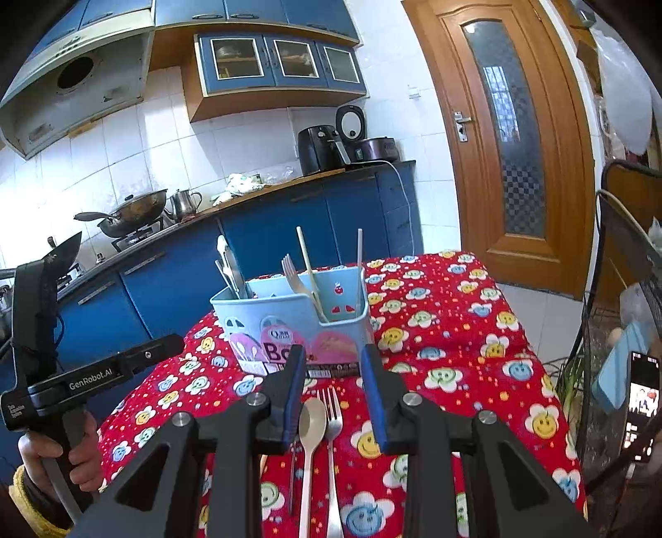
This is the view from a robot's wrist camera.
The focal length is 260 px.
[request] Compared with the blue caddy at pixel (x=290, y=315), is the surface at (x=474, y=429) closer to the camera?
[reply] Yes
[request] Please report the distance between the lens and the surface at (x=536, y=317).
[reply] 98.7 cm
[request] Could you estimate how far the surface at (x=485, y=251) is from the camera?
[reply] 132.5 cm
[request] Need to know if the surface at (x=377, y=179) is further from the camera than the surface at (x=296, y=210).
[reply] Yes
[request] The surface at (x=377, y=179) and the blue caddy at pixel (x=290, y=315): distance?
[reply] 118.6 cm
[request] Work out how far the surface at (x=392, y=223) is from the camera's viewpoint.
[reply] 139.4 cm
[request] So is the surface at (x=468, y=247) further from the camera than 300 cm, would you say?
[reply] No
